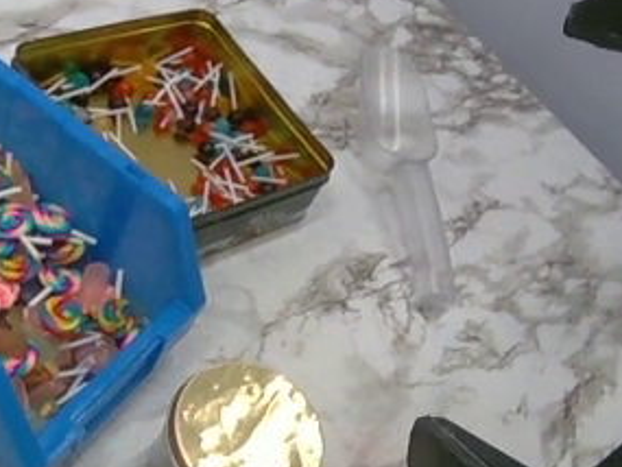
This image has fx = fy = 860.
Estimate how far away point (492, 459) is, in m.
0.119
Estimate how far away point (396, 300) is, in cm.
61.5
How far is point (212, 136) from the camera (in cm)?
62.7
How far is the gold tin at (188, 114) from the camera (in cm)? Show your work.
Real span: about 19.7 cm
Endpoints: (99, 26), (295, 220)
Span in the image = sqrt((295 - 99)^2 + (220 - 26)^2) = 276 px
Depth = focal length * real span / span in the image = 860 * 19.7 / 276 = 61.4 cm
